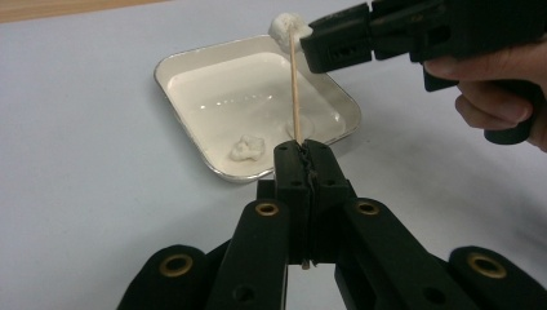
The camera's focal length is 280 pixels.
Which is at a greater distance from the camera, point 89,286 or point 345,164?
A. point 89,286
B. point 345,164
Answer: B.
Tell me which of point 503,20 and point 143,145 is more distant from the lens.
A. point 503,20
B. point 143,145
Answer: B.
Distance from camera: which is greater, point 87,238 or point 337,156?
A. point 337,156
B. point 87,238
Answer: A.
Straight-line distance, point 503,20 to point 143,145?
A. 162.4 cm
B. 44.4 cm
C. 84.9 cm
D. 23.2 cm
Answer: D.
